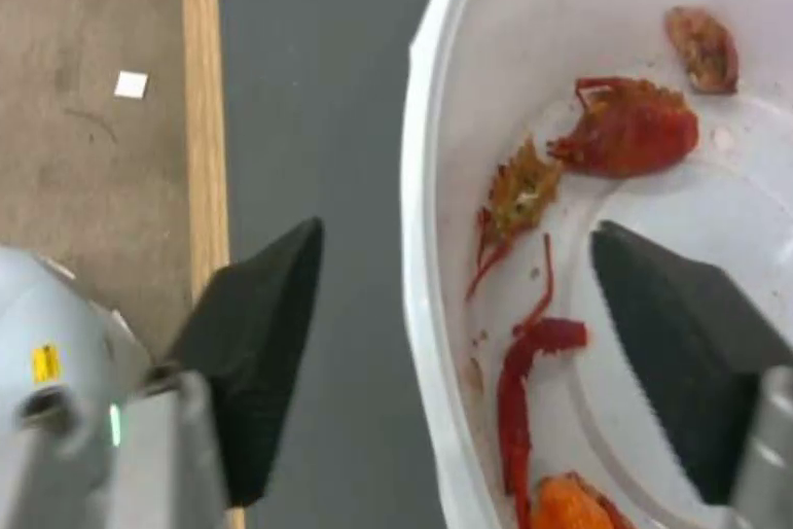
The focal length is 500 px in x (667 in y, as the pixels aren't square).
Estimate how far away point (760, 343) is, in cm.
8.3
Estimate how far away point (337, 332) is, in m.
0.19
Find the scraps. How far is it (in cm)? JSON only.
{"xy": [628, 127], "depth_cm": 19.5}
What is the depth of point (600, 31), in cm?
20.1
